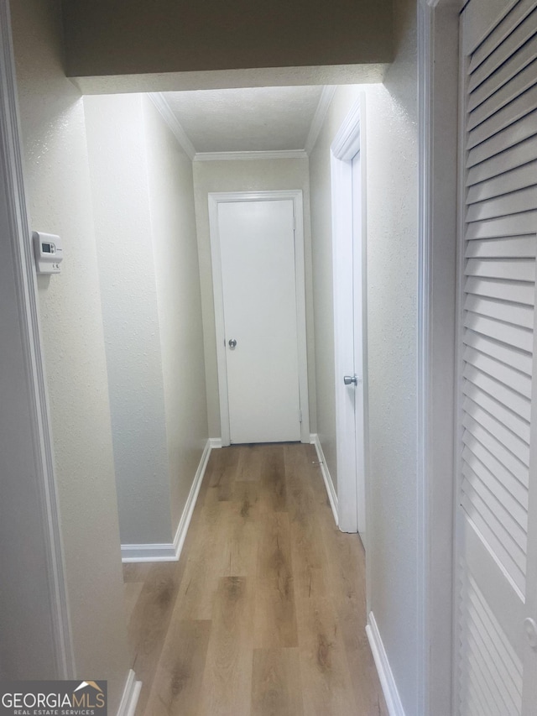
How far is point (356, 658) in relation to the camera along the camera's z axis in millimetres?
1979

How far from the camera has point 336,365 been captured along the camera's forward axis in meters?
2.82

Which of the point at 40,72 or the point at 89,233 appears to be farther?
the point at 89,233

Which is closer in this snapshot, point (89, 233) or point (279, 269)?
point (89, 233)

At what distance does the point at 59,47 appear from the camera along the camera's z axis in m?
1.33

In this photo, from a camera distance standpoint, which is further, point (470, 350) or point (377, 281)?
point (377, 281)

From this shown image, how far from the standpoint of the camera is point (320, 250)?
3398 millimetres

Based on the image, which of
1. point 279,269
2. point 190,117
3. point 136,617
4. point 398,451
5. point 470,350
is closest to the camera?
point 470,350

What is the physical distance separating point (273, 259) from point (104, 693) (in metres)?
3.19

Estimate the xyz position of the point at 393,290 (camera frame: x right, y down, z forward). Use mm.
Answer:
(359, -195, 1528)

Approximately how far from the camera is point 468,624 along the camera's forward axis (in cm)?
120

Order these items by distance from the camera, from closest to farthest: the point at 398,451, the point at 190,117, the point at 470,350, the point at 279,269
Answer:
1. the point at 470,350
2. the point at 398,451
3. the point at 190,117
4. the point at 279,269

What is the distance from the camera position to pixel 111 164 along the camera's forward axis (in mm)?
2393

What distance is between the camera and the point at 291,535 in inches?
114

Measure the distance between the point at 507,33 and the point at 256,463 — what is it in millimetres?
3403

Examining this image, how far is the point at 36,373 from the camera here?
1.17 metres

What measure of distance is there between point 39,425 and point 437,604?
103 centimetres

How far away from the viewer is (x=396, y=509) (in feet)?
5.28

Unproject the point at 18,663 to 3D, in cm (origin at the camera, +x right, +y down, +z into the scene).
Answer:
(-59, 72, 126)

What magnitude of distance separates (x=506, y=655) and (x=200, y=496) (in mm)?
2647

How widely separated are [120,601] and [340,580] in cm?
111

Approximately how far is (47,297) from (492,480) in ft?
3.44

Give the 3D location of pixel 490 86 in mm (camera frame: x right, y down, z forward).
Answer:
(392, -479, 944)
